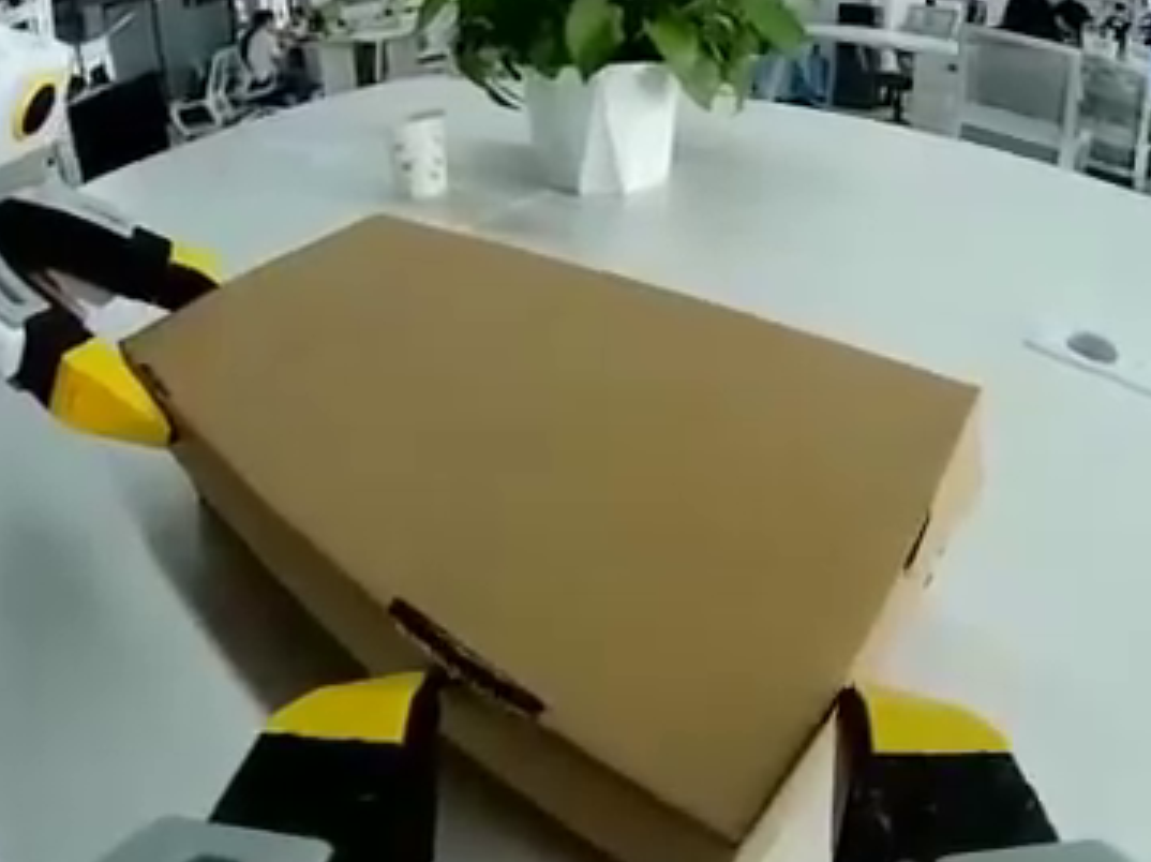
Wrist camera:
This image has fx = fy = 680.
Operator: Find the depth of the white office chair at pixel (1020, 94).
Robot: 191.8 centimeters
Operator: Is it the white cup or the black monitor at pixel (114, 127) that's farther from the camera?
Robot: the black monitor
